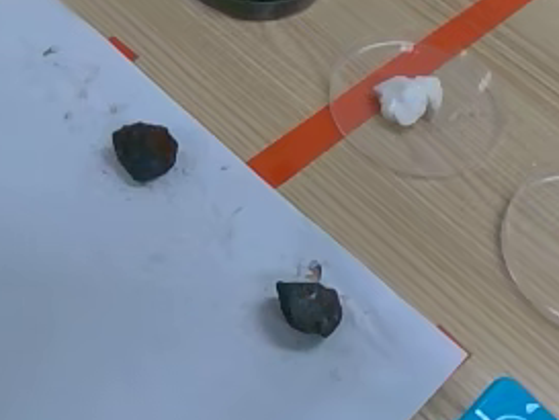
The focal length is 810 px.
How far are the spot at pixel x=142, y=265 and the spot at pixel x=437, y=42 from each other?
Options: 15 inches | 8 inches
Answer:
8 inches
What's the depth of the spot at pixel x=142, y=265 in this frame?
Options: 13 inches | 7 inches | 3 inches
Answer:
13 inches
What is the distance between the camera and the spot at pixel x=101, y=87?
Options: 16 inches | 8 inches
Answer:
16 inches
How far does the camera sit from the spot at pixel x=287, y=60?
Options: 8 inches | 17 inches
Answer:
17 inches
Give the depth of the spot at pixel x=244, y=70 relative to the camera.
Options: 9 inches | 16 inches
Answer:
16 inches
